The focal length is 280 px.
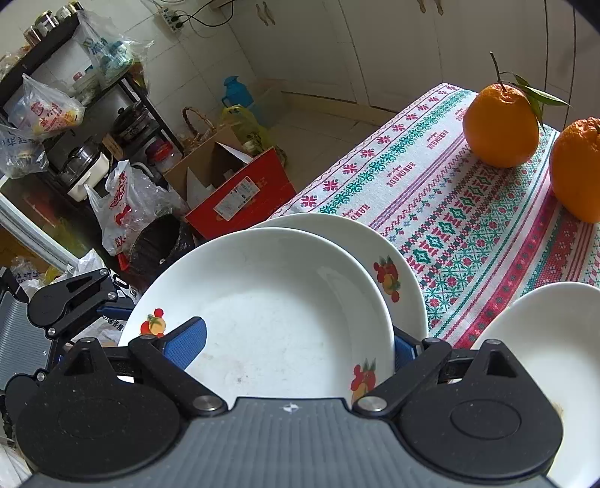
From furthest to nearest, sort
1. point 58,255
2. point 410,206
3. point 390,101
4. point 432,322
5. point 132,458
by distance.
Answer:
point 390,101
point 58,255
point 410,206
point 432,322
point 132,458

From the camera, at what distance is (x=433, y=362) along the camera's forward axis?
0.075 m

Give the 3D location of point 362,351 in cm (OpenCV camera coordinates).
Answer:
(3.4, 4.5, 12.6)

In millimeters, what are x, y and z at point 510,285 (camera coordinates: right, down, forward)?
(159, 20, 155)

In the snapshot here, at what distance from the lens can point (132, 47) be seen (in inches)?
27.33

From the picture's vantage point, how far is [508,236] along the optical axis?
0.565ft

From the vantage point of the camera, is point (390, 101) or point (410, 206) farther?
point (390, 101)

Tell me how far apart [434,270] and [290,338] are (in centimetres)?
11.5

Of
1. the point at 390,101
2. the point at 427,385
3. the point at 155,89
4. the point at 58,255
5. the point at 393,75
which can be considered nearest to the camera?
the point at 427,385

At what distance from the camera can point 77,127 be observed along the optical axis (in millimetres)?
785

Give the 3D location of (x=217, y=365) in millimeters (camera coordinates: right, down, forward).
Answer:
(-45, 66, 159)

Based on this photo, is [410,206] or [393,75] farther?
[393,75]

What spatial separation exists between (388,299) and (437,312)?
0.125ft

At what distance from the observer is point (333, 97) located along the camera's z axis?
1231 millimetres

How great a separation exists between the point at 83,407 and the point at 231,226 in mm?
772

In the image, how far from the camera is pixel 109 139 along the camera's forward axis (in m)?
1.038

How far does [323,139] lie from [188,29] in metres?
1.026

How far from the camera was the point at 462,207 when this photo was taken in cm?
20.0

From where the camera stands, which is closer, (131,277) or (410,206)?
(410,206)

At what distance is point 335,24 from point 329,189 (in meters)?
1.031

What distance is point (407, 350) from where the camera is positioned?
99 mm

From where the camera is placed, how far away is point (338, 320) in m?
0.147

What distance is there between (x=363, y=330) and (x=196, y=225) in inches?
26.39
